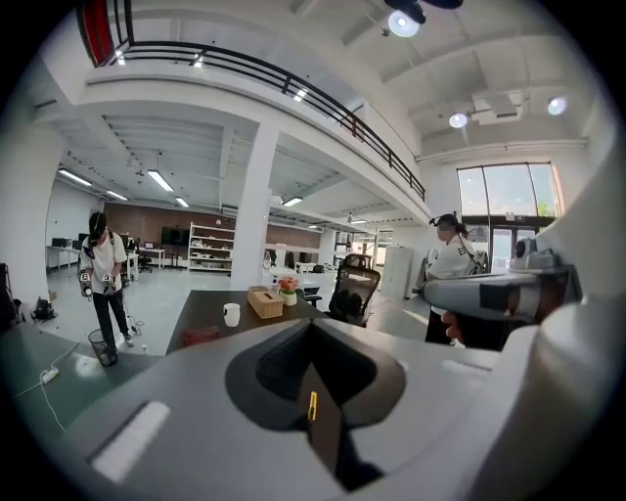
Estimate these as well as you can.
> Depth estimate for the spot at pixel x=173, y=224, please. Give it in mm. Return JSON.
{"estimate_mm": 3939}
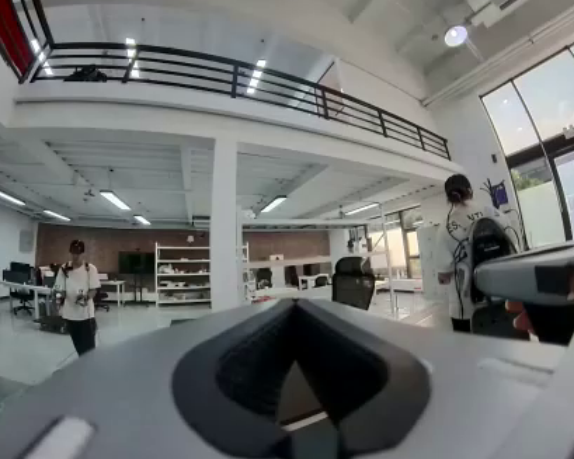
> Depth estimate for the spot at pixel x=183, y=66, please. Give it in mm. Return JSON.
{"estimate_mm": 2019}
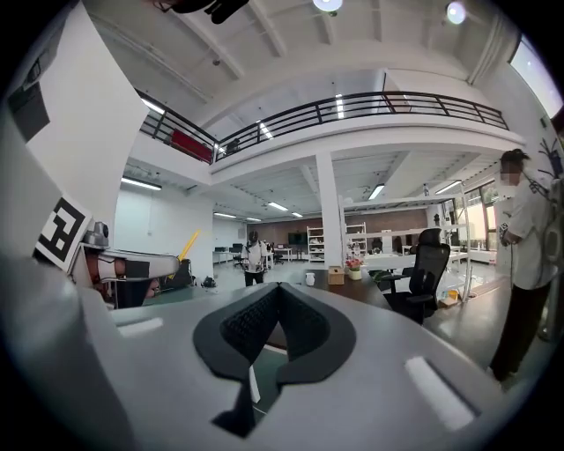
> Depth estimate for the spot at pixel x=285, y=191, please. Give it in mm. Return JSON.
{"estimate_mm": 3835}
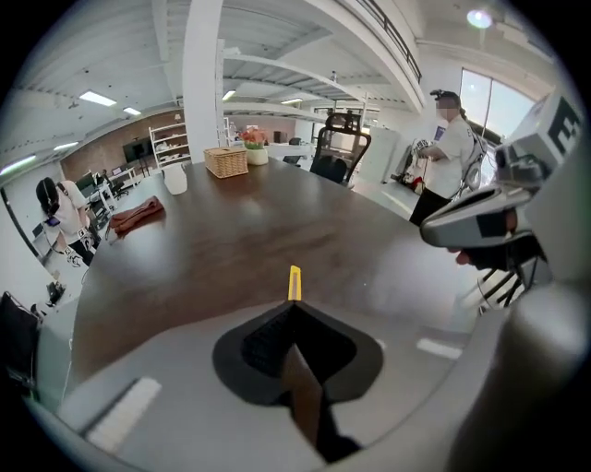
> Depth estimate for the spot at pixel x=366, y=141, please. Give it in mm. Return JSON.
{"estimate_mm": 859}
